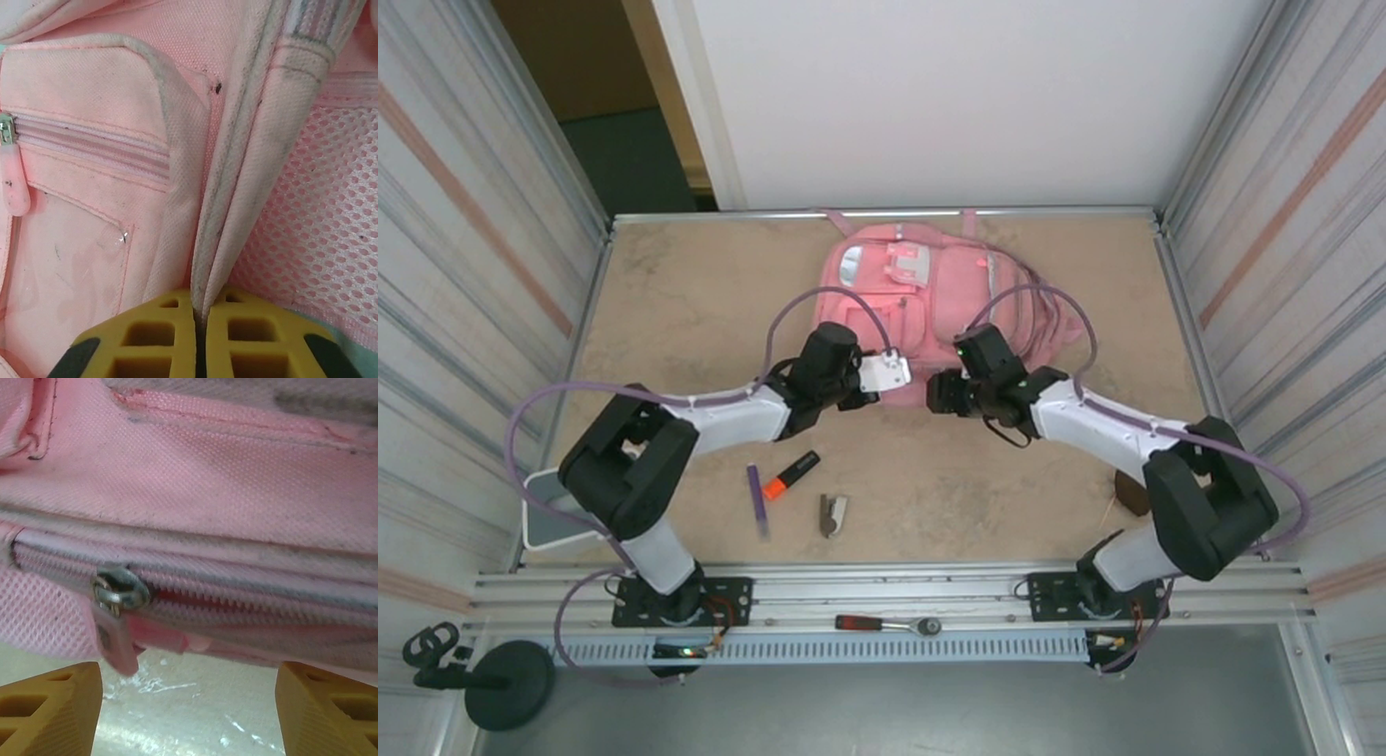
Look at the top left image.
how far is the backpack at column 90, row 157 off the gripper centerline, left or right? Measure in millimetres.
Left: 44 millimetres
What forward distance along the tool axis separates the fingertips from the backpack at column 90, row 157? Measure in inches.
1.7 inches
